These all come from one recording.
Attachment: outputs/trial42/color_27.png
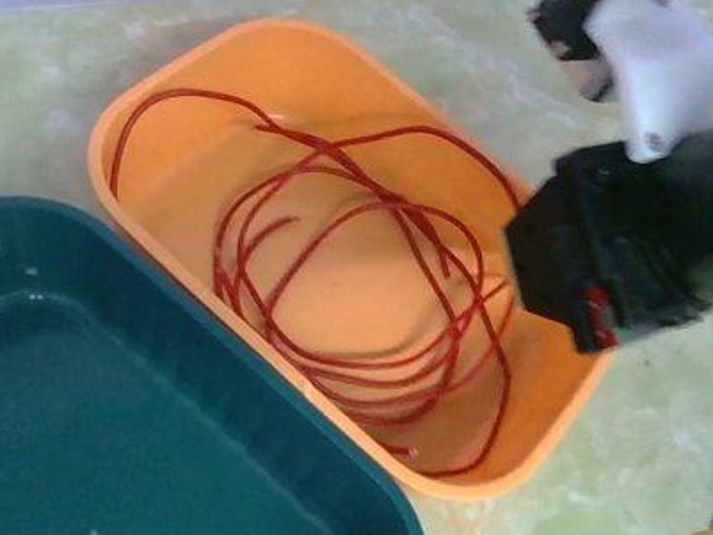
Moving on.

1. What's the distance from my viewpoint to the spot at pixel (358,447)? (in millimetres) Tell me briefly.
Somewhere near 268mm.
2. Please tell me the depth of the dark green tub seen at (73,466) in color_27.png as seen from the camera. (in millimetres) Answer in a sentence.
I'd estimate 291mm.
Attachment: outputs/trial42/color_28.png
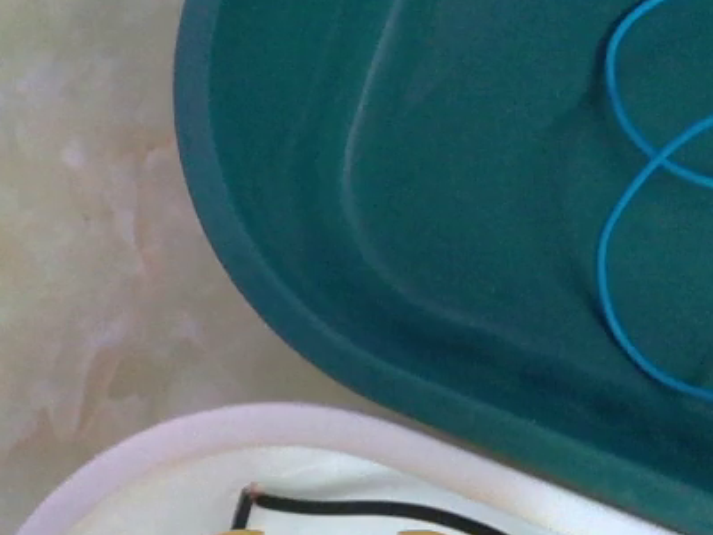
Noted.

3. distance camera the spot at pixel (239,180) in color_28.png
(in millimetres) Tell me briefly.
Looks like 103mm.
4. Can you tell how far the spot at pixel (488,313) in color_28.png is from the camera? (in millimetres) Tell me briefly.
151mm from the camera.
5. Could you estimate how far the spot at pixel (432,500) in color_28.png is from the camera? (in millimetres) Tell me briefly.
146mm.
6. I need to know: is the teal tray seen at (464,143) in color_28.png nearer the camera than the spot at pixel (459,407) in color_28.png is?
nope
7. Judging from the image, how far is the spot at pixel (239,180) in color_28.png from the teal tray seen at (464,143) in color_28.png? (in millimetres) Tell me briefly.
Roughly 68mm.
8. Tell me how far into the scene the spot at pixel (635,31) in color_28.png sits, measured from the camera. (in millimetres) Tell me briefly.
About 153mm.
